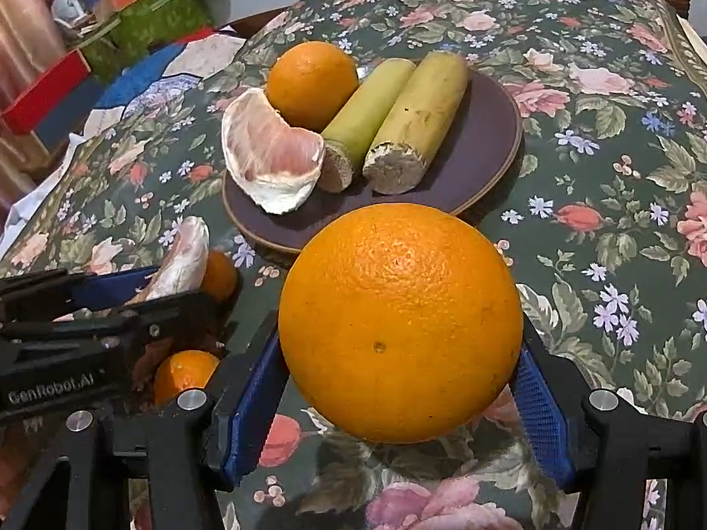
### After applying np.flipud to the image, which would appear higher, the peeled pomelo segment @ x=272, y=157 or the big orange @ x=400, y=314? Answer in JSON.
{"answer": "the big orange"}

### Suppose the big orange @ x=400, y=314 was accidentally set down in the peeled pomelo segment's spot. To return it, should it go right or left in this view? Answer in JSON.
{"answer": "right"}

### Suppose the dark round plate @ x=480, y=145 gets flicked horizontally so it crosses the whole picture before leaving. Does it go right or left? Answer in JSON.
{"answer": "left"}

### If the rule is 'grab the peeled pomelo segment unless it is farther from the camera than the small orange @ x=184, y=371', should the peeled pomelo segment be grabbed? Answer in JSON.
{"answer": "no"}

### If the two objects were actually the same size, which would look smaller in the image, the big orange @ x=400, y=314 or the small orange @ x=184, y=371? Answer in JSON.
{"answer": "the small orange"}

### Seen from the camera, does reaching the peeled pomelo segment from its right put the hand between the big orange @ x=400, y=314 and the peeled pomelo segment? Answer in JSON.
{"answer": "yes"}

